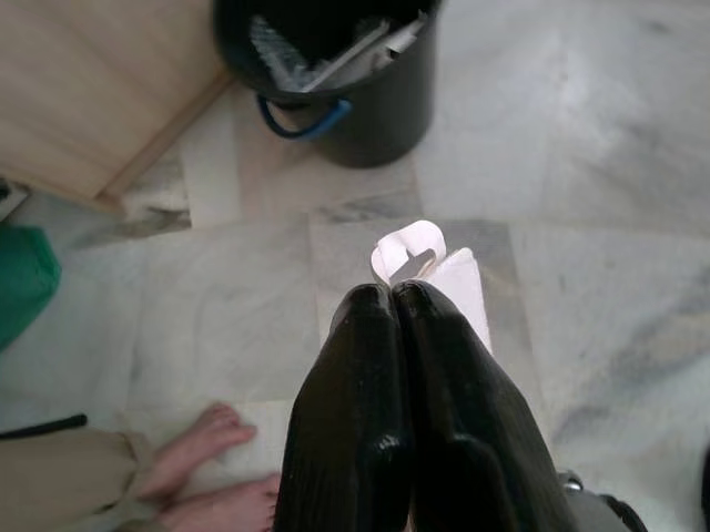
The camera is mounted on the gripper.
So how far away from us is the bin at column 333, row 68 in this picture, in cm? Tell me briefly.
The distance between the lens and the bin at column 333, row 68 is 74.6 centimetres.
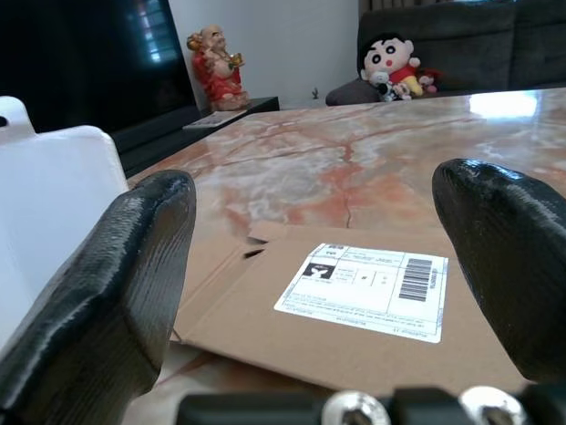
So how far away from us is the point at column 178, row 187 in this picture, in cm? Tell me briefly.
The distance between the lens and the point at column 178, row 187 is 8.4 centimetres.
